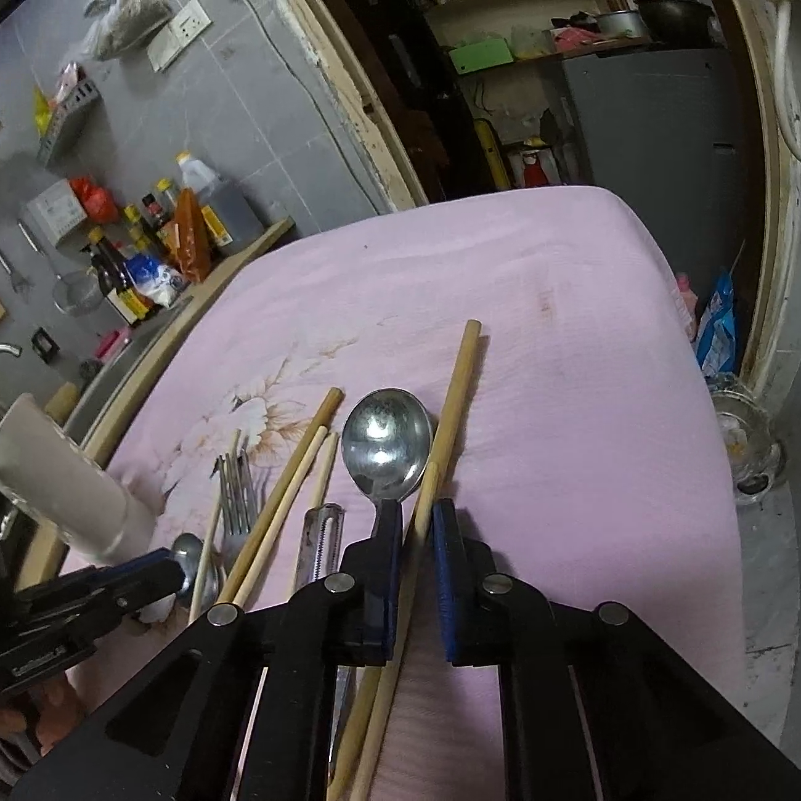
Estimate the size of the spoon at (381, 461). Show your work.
True span ≈ 4.7 cm
Endpoints: (373, 501), (398, 389)
Apparent span = √((398 − 373)² + (501 − 389)²) = 115 px
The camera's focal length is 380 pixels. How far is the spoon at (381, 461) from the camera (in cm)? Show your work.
Distance from the camera = focal length × true span / apparent span = 380 × 4.7 / 115 = 15.5 cm
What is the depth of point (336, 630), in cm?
6.7
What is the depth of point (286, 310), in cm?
30.8
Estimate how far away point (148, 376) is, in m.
0.428
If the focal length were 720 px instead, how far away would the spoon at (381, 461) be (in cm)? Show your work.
Distance from the camera = focal length × true span / apparent span = 720 × 4.7 / 115 = 29.4 cm
